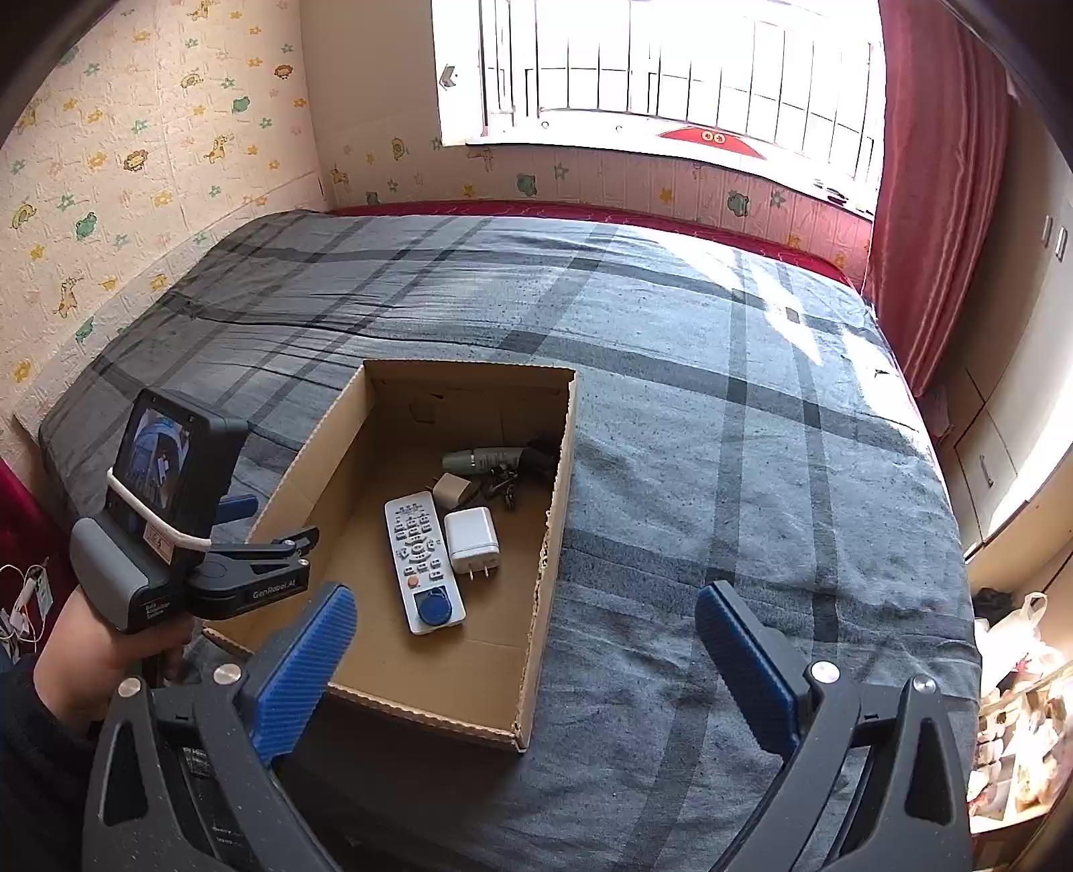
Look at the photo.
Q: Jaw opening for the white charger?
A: 4.3 centimeters
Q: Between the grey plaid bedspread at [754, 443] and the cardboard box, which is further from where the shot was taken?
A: the grey plaid bedspread
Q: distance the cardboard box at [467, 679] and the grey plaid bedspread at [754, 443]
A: 39.5 centimeters
